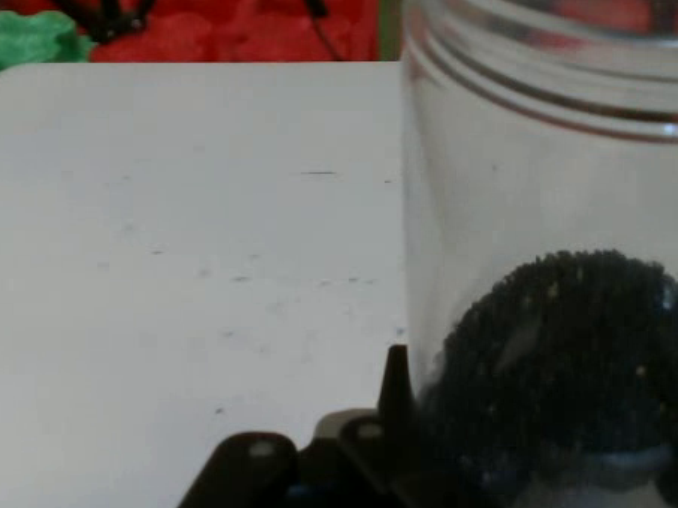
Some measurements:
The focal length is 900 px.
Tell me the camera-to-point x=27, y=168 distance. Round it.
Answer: 0.70m
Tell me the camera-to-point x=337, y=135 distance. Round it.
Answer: 0.71m
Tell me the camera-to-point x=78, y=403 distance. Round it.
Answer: 0.52m
